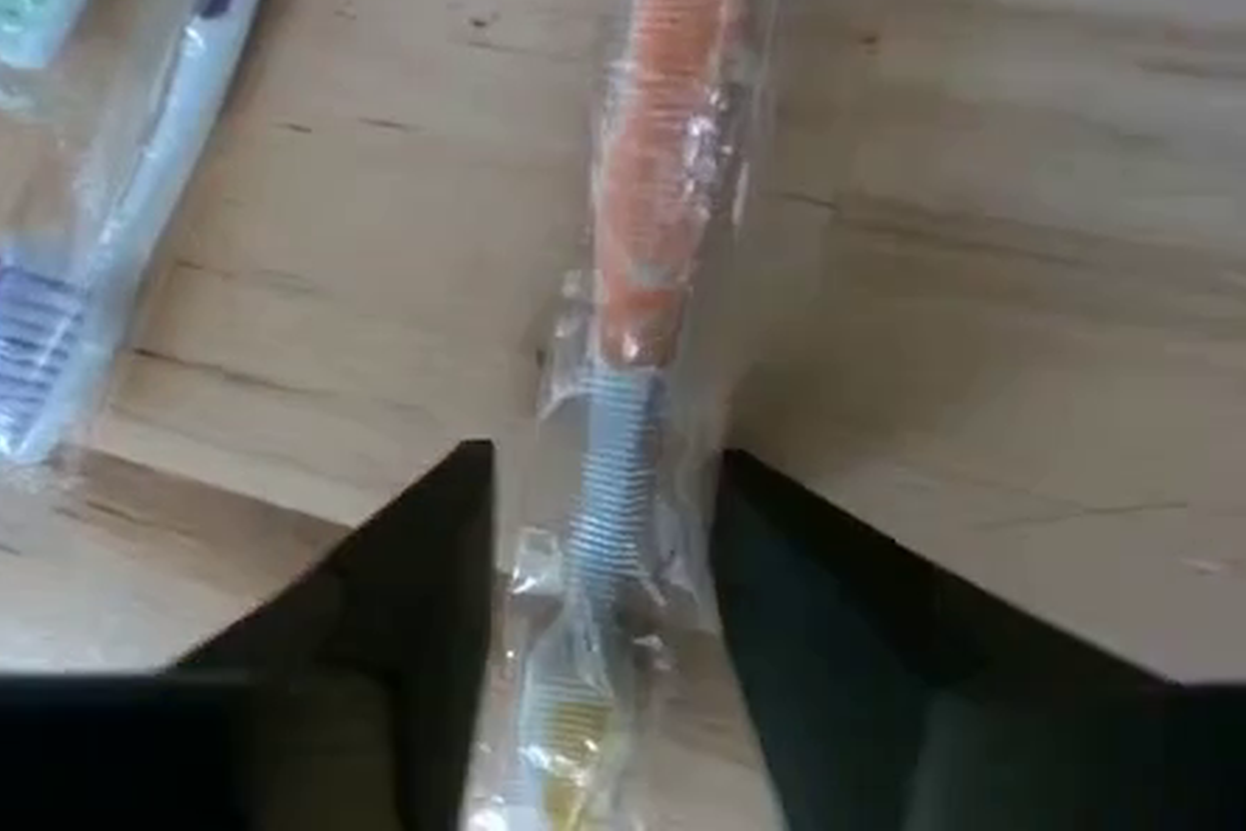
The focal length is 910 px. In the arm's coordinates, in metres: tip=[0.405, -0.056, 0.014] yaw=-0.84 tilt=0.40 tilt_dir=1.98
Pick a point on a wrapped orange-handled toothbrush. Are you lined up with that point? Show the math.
Wrapped orange-handled toothbrush: at (674, 133)
Where the gripper would land: (627, 492)
Gap right in the image ≈ 0.007 m
Gap up in the image ≈ 0.042 m
Image right, in the arm's axes = (cos(yaw), sin(yaw)) = (cos(-0.84), sin(-0.84)) = (0.667, -0.745)
Image up, in the arm's axes = (-sin(yaw), cos(yaw)) = (0.745, 0.667)
Move = gap right × image right + gap up × image up = 0.007 × (0.667, -0.745) + 0.042 × (0.745, 0.667) = (0.036, 0.023) m
New position = tip + move = (0.405, -0.056) + (0.036, 0.023) = (0.441, -0.033) m
Length of the move = √(0.036² + 0.023²) = 0.043 m
Lined up (within 0.02 m)? 0.043 ≥ 0.02, so no
